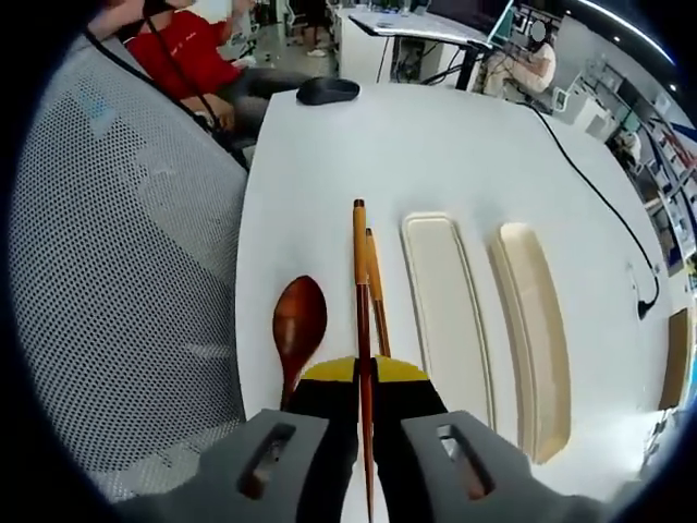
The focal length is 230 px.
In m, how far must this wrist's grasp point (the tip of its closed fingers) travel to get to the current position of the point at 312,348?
0.05

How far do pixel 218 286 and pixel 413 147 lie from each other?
26.1 cm

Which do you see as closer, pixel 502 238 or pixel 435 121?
pixel 502 238

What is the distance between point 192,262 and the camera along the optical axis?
0.15m

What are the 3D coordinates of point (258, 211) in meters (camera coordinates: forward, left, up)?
(0.209, 0.100, 0.042)

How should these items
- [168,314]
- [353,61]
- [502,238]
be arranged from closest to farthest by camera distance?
[168,314], [502,238], [353,61]

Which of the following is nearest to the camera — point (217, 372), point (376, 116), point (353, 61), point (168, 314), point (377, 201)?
point (168, 314)

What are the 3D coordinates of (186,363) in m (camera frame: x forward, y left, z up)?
(0.122, 0.131, -0.082)

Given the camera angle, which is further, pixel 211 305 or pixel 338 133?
pixel 338 133

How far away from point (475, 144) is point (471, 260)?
19.1cm

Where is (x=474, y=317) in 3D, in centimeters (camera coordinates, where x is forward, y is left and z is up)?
(17.0, -9.4, -5.3)

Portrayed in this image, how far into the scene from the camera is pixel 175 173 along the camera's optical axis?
5.57 inches

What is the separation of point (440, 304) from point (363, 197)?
0.12m

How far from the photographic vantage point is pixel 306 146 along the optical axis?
25.3 centimetres

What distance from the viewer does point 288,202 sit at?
215 millimetres

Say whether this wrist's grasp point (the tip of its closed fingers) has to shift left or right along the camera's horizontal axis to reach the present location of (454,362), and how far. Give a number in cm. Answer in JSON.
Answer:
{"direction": "right", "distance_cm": 6.2}

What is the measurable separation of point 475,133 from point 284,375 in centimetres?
38.2

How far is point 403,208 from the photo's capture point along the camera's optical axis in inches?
8.43

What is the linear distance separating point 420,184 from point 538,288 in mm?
161

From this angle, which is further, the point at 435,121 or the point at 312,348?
the point at 435,121

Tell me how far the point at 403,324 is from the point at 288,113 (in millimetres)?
326

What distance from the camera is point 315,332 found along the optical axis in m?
0.15

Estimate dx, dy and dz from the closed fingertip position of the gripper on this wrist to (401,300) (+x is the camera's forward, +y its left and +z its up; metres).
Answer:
(0.048, -0.020, 0.019)

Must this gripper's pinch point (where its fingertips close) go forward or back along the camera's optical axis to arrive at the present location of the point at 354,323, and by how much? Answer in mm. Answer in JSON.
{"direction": "forward", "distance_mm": 40}

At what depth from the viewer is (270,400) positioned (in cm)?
13.8

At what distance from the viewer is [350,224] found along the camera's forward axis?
20.4cm

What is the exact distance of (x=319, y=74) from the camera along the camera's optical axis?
201.4 cm
